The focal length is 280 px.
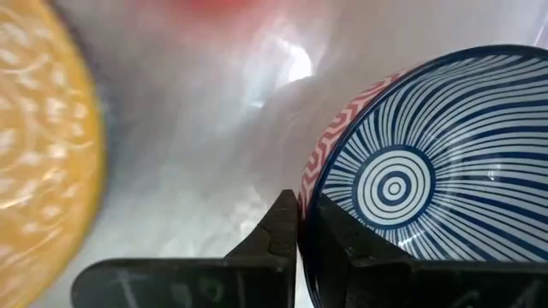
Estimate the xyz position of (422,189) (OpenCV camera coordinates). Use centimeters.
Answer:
(7.2, 1.7, 13.6)

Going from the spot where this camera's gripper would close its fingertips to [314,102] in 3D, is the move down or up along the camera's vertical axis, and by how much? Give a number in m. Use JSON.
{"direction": "up", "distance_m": 0.047}

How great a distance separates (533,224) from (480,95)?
0.062 meters

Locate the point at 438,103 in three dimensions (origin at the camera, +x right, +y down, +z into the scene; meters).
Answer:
(0.069, -0.022, 0.116)

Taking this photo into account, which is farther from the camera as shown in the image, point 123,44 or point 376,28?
point 376,28

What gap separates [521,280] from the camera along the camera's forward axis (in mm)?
34

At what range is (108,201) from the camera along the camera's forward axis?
134mm

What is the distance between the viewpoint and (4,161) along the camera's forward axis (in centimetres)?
11.7

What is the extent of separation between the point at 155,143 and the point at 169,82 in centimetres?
3.0

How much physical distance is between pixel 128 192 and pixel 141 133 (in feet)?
0.099

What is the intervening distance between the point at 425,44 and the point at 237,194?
137 mm

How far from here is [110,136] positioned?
128mm

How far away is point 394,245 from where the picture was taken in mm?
64

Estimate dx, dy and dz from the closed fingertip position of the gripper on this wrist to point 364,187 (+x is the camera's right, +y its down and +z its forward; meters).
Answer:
(0.031, -0.003, 0.020)

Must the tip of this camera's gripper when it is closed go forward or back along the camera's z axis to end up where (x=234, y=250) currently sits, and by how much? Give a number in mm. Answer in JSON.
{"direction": "back", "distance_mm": 44}

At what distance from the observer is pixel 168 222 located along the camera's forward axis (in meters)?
0.144

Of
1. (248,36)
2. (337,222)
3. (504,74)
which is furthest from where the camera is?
(248,36)

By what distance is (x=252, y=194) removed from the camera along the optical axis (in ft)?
0.500

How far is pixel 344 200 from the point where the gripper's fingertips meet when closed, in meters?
0.027

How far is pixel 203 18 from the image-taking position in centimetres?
12.6

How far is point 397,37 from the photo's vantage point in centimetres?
15.2

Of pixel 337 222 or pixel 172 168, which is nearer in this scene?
pixel 337 222

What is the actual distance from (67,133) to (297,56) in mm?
112

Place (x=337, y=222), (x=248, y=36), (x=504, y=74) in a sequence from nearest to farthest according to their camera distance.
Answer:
(x=337, y=222), (x=504, y=74), (x=248, y=36)

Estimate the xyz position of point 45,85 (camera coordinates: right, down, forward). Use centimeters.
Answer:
(-9.6, -2.9, 11.5)

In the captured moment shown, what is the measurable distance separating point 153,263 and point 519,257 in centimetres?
15.2

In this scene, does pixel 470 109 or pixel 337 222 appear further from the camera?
pixel 470 109
